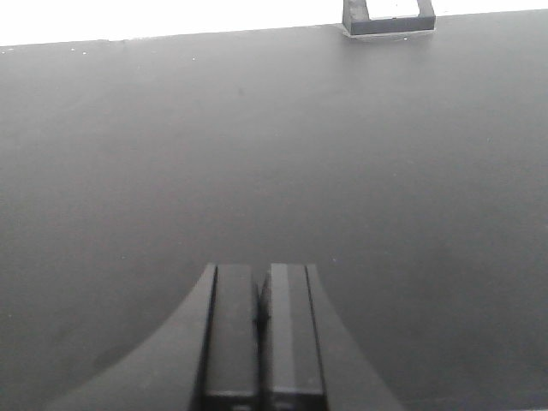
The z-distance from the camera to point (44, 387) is 22.9 cm.
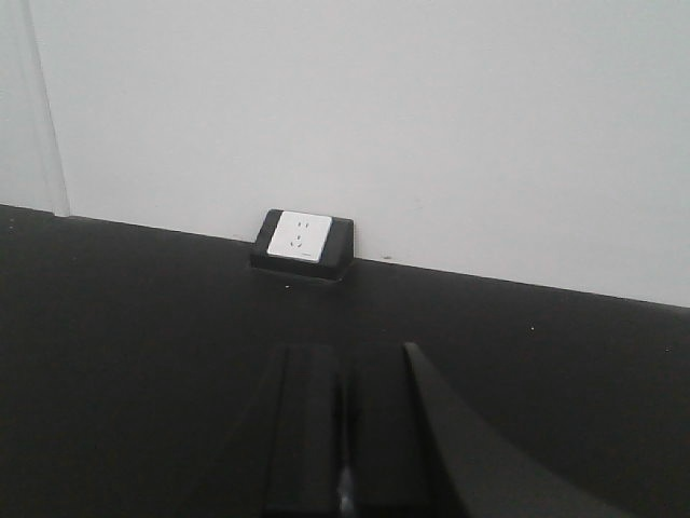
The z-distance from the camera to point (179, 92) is 82.8 cm.
